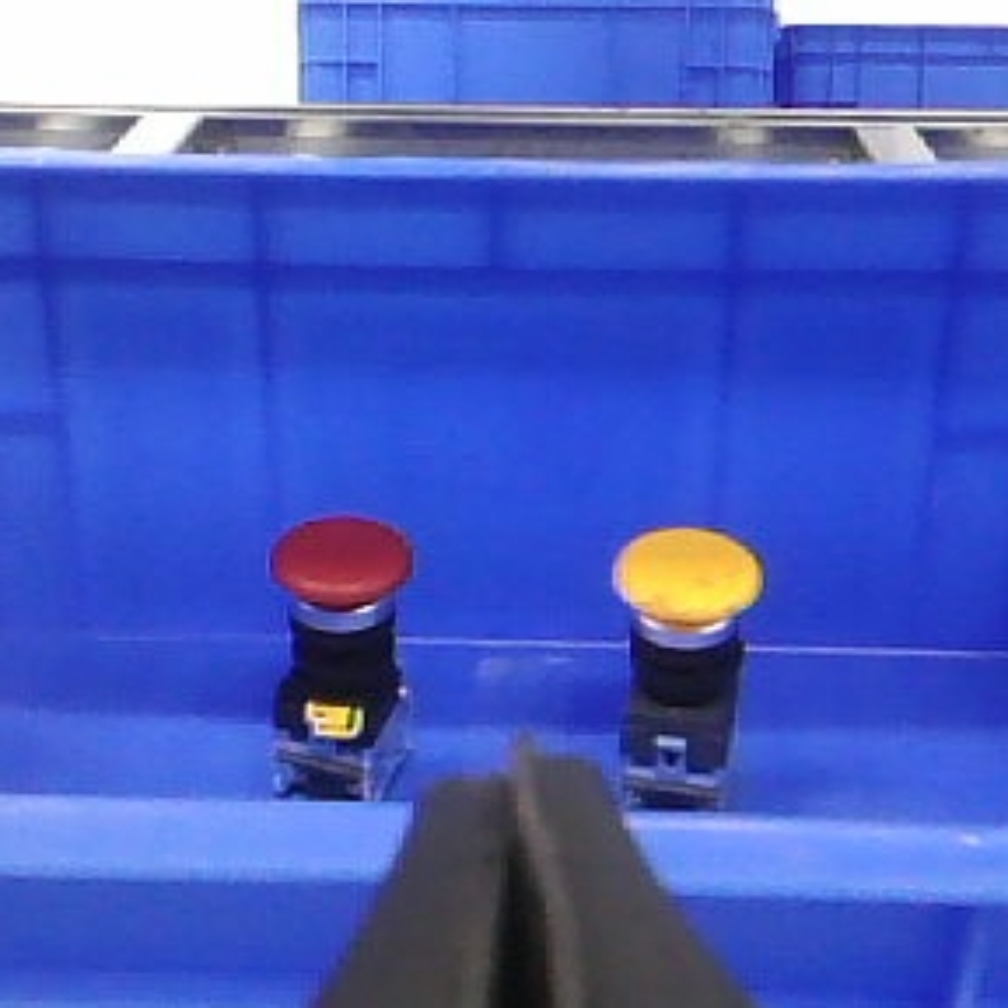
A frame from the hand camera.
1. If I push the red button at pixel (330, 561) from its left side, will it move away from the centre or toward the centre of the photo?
toward the centre
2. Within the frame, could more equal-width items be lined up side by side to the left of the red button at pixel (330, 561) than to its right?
no
